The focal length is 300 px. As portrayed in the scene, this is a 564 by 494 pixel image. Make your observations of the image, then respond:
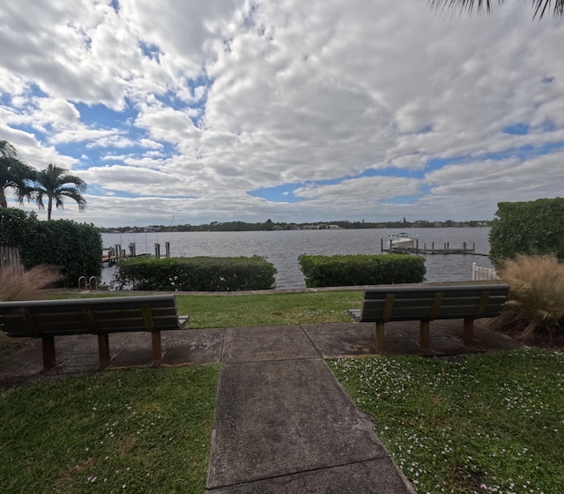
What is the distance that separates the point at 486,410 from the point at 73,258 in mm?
13730

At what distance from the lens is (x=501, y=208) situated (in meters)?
10.9

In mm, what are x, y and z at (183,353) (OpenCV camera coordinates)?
(-1320, 1427, 3977)

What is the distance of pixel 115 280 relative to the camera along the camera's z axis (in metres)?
10.9

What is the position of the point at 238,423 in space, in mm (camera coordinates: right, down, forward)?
(-366, 1481, 2480)

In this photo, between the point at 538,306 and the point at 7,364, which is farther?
the point at 538,306

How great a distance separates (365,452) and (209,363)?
2103 millimetres

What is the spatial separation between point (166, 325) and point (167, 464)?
1.60 meters

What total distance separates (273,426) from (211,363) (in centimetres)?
142

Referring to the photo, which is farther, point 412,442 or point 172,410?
point 172,410

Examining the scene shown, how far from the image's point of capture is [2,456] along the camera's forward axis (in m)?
2.19

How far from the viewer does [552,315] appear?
4352 mm

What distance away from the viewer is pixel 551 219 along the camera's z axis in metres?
9.15

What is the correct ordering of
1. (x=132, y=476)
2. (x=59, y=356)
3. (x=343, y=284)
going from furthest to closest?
(x=343, y=284)
(x=59, y=356)
(x=132, y=476)

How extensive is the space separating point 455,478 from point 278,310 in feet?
15.0

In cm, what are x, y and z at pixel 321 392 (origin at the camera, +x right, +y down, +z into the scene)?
(39, 144, 295)

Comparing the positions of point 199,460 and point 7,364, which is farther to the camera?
point 7,364

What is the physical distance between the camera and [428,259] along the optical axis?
114 feet

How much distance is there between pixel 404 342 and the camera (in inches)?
168

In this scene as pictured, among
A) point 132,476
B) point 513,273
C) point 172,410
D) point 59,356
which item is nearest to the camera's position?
point 132,476

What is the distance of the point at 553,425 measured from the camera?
2465 mm

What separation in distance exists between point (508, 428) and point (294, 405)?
5.78 ft

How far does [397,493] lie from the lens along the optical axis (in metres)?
1.82
